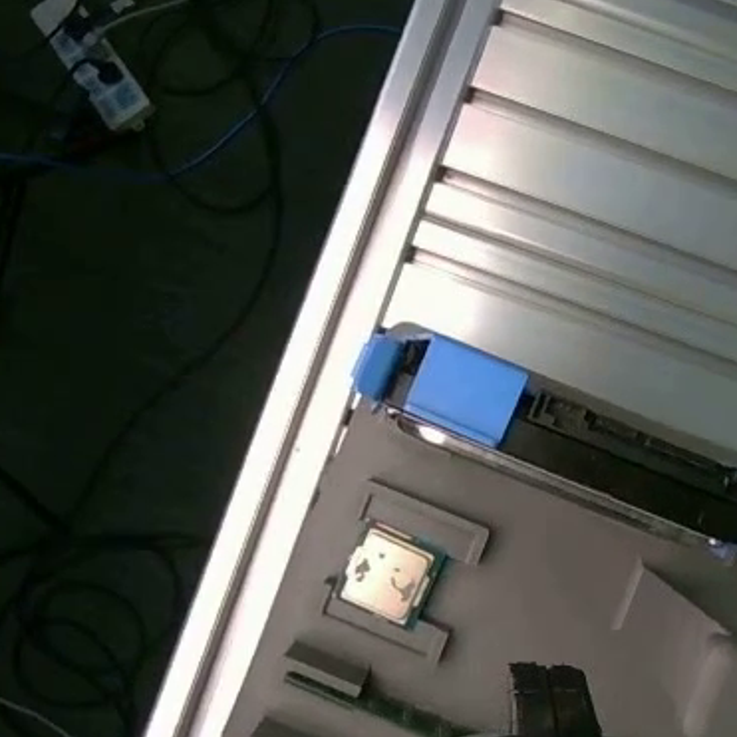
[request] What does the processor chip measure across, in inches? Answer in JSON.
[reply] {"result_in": 1.4}
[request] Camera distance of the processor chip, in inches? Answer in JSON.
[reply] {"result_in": 13.1}
